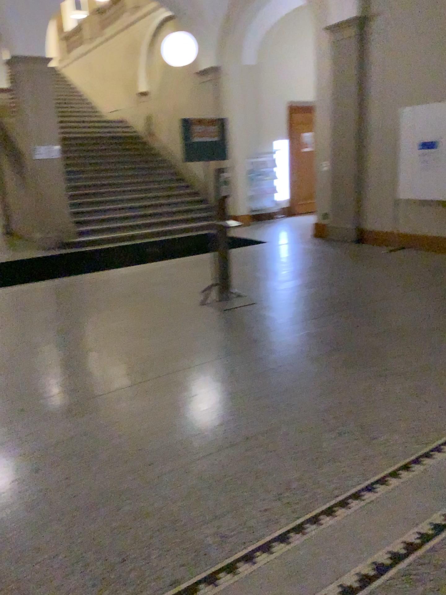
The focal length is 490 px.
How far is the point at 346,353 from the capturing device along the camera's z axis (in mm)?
3613

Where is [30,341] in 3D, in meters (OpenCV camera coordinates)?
(-1.64, 0.43, 4.23)

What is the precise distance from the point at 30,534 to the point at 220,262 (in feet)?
11.0

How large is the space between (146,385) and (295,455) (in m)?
1.23

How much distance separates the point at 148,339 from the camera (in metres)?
4.14

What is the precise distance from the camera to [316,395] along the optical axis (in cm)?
301

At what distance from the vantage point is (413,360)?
135 inches

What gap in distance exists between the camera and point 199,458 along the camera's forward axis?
7.95 feet

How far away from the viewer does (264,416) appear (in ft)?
9.18

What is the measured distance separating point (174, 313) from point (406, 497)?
3087mm

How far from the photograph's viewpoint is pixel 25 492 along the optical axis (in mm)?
2250

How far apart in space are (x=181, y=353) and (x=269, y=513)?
1907mm

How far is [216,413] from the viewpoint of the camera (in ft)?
9.34

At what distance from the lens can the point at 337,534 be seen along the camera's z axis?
1868 mm

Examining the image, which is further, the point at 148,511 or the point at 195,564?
the point at 148,511

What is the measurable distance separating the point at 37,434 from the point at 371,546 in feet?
6.04

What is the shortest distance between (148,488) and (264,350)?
5.61 feet

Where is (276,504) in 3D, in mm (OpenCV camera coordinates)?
(227, 890, 2059)

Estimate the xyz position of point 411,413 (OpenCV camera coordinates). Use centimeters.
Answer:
(104, 68, 272)
